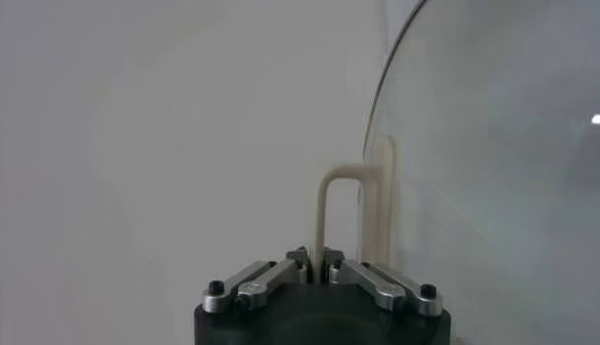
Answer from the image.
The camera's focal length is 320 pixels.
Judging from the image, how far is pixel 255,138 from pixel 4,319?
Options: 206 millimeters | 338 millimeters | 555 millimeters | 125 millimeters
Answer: 555 millimeters
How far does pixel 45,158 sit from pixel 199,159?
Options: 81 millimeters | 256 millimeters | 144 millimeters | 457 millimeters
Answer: 256 millimeters
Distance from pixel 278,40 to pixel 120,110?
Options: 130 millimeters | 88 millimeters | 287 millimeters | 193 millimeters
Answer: 287 millimeters
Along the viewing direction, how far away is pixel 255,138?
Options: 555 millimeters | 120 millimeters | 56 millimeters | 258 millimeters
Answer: 555 millimeters
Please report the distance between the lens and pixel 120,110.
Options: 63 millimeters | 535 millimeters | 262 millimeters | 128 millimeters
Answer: 535 millimeters
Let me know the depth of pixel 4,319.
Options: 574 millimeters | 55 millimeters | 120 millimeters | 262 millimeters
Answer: 574 millimeters
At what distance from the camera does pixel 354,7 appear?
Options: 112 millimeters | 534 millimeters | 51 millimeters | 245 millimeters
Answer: 534 millimeters
